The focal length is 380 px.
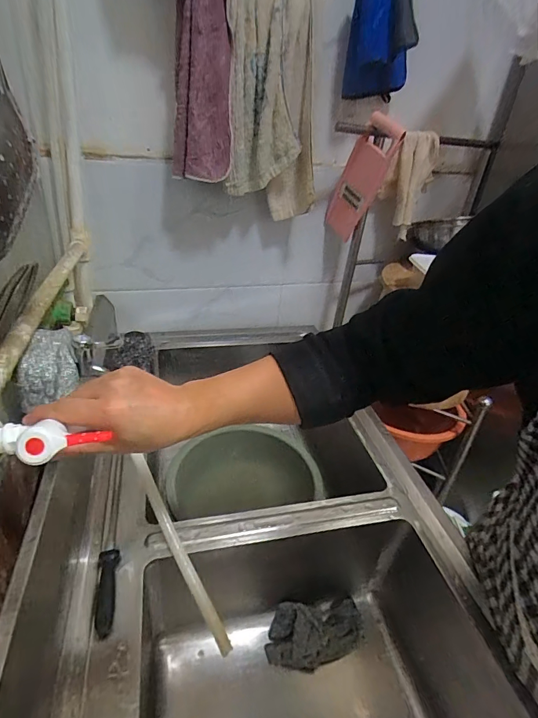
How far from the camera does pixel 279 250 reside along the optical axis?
1022 millimetres

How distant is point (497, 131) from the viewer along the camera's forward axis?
3.184 feet

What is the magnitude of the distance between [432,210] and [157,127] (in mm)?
802

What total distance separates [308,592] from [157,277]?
0.762m

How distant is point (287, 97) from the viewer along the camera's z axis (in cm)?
73.7

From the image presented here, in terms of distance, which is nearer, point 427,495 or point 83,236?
point 427,495

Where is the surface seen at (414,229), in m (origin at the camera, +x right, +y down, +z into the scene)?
(0.367, -0.329, 0.970)

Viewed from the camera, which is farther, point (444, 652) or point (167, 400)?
point (444, 652)

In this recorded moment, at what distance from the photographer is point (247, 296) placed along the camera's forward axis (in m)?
1.073

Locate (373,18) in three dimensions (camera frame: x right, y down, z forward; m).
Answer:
(0.192, -0.629, 0.684)

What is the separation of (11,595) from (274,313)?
0.870 metres

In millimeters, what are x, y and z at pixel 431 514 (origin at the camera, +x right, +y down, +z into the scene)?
(267, 255, 657)

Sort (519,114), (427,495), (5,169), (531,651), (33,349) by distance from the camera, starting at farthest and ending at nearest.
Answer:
(519,114), (427,495), (33,349), (531,651), (5,169)

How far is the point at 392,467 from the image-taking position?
72.6 cm

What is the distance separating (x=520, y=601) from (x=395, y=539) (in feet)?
0.953

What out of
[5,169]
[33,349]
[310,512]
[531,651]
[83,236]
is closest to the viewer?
[5,169]

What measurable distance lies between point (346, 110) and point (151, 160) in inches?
16.98

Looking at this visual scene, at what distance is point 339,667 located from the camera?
0.682 meters

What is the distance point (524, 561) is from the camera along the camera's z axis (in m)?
0.377

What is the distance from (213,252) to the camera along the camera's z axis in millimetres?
961

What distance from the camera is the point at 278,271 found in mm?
1059

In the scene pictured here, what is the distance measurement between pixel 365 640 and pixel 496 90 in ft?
4.043

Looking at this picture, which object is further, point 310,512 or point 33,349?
point 310,512
